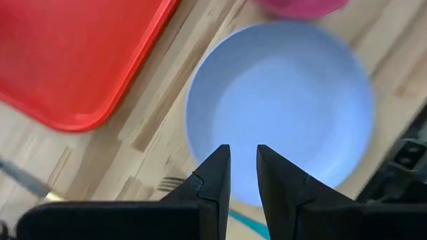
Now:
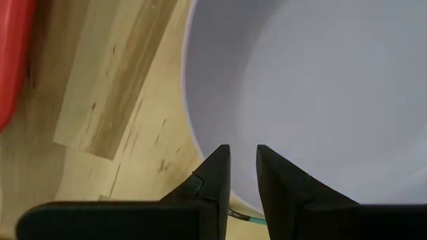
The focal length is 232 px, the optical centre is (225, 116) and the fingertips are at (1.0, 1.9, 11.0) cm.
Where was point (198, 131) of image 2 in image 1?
[191, 138]
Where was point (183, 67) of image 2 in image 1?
[187, 95]
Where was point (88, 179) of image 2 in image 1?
[127, 162]
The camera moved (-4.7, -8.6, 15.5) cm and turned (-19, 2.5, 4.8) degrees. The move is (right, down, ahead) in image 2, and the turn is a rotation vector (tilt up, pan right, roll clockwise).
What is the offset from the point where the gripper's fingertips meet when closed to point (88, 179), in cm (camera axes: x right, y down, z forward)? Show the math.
In image 1: (127, 162)
Lens distortion: small
Without the rotation = (127, 162) rotated by (19, -2.5, -4.8) degrees = (117, 93)
Disparity in y = 93 - 179 = -86 px
Pixels from centre = 93 - 116 = -23 px
Depth = (focal length · move down - pixels from centre · move ahead) / disparity = (232 · (-8.6) - (-23) · 15.5) / (-86) = (-1995.2 - (-356.5)) / (-86) = -1638.7 / (-86) = 19.1 cm
Right of the camera = (x - centre x) · depth / focal length = (88 - 225) · 19.1 / 232 = -11.3 cm
Down from the camera = (y - centre y) · depth / focal length = (179 - 116) · 19.1 / 232 = 5.2 cm
Offset = (right, down, depth) - fingertips = (-11.3, 5.2, 19.1) - (1.0, 1.9, 11.0) = (-12.3, 3.3, 8.1) cm
Between the fingers? no
